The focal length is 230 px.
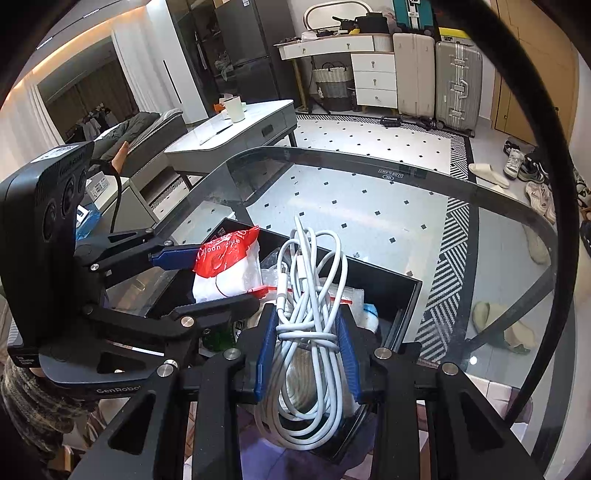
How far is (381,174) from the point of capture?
344 mm

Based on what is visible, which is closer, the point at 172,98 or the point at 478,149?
the point at 478,149

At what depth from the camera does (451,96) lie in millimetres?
1026

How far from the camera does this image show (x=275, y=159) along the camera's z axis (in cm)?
45.4

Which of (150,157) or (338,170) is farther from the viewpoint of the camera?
(150,157)

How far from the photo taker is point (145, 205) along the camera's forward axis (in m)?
0.57

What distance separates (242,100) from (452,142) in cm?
205.9

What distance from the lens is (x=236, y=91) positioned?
6.193 ft

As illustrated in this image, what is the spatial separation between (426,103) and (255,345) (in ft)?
6.04

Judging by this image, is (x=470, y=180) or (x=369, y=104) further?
(x=369, y=104)

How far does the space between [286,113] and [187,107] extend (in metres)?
2.46

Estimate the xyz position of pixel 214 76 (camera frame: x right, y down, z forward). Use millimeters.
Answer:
(-1054, -2057, 1838)

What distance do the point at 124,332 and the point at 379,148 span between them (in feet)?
4.56

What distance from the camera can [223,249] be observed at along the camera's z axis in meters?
0.15

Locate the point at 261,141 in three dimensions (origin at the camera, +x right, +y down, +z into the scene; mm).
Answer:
(-207, -529, 939)

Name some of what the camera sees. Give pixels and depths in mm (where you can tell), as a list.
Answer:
- white side table [229, 137]: 807 mm
- coiled white charging cable [310, 295]
- bag [225, 266]: 139 mm

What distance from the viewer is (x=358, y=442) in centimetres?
12.7

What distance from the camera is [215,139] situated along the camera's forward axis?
841mm
